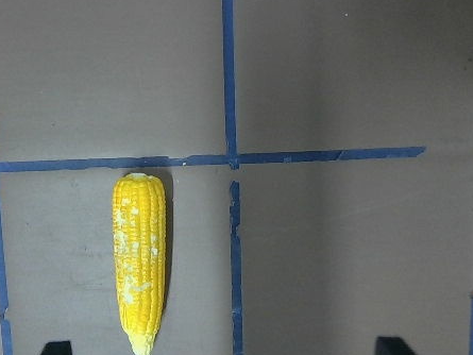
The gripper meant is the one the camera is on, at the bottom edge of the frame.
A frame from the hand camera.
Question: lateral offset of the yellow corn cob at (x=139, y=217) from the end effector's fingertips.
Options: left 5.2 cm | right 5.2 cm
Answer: left 5.2 cm

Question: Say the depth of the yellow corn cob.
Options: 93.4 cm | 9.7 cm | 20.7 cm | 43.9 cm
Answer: 43.9 cm

